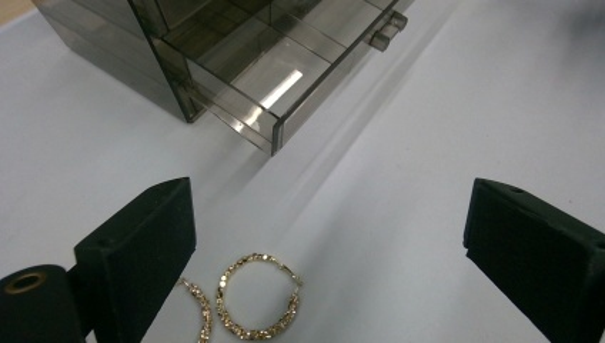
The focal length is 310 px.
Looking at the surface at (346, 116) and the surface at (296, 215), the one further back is the surface at (346, 116).
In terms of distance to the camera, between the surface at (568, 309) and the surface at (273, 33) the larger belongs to the surface at (273, 33).
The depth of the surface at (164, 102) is 20.9 cm.
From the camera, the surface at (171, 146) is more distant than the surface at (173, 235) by 13.0 cm.
